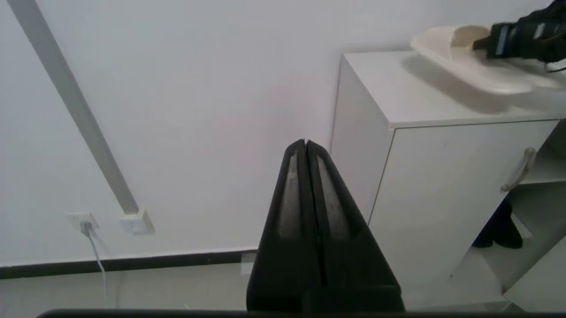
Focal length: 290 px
The estimated depth of the spot at pixel [294, 130] from the camera is seven hundred eight millimetres.
Between the spot at pixel [16, 219] and the spot at pixel [473, 205], the one that lies farther from the camera is the spot at pixel [16, 219].
From where the picture was taken, the spot at pixel [174, 210] is about eight hundred sixty-six millimetres away.
The vector from the spot at pixel [475, 127] to the spot at pixel [16, 219] has a length of one thousand one hundred fifty-four millimetres.
The range from the camera to the spot at pixel [90, 89] is six hundred one millimetres.
The straight-line distance between the spot at pixel [351, 167] and the spot at pixel [473, 205] is two hundred seventeen millimetres.
The range from the camera to the spot at pixel [475, 127] is three hundred eighty-five millimetres.
In camera coordinates, the spot at pixel [351, 167] has a depth of five hundred seventy-five millimetres.
